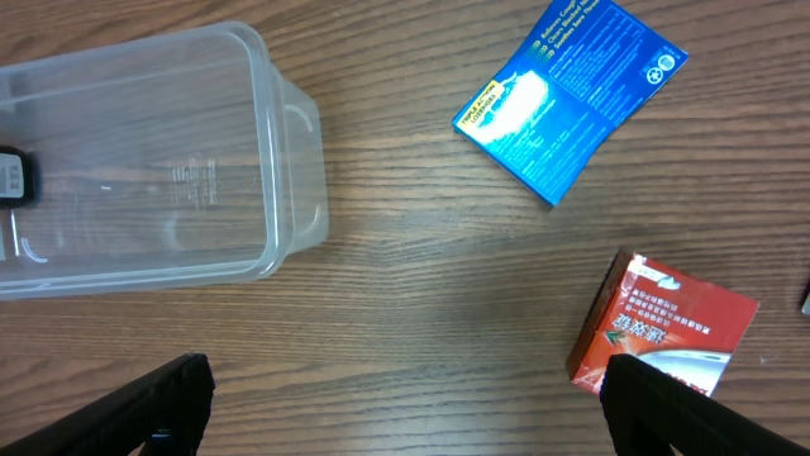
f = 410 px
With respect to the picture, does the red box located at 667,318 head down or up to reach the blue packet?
Up.
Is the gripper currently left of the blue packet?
Yes.
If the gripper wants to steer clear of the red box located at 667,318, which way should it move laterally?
Left.
